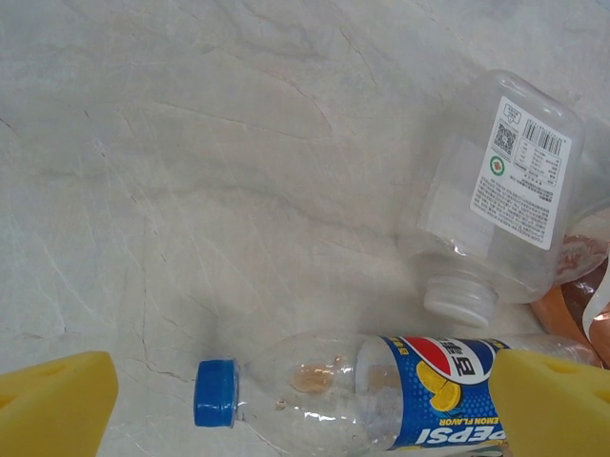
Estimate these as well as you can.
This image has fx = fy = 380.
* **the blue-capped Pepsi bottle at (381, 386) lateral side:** Right.
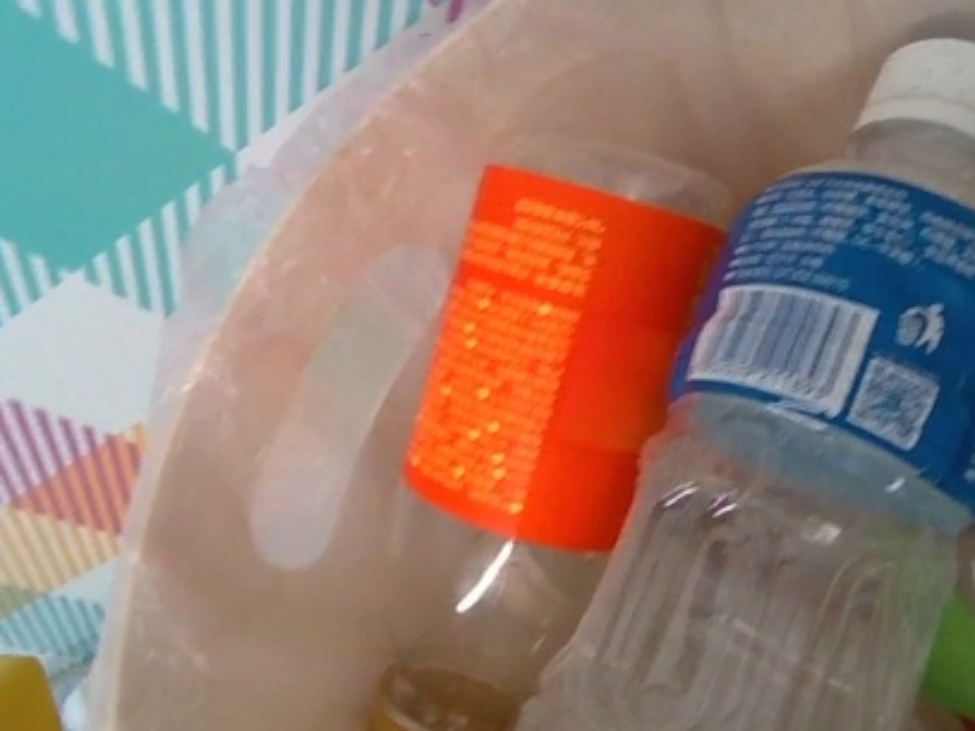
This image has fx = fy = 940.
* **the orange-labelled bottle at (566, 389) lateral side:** Right.
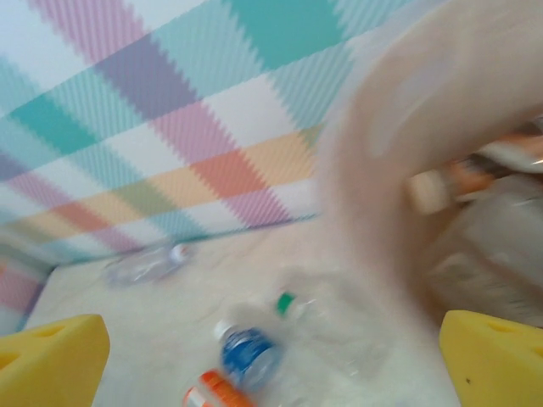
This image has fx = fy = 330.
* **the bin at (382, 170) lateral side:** Right.
